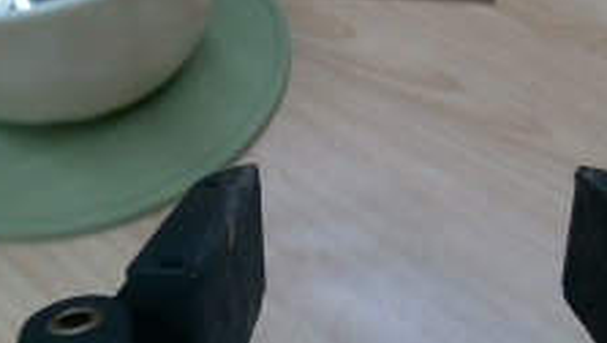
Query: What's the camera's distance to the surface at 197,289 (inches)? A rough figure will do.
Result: It's about 3 inches away.
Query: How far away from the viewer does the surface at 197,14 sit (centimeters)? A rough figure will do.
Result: I'd estimate 18 centimeters.
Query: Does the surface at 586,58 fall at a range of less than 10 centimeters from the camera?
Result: no
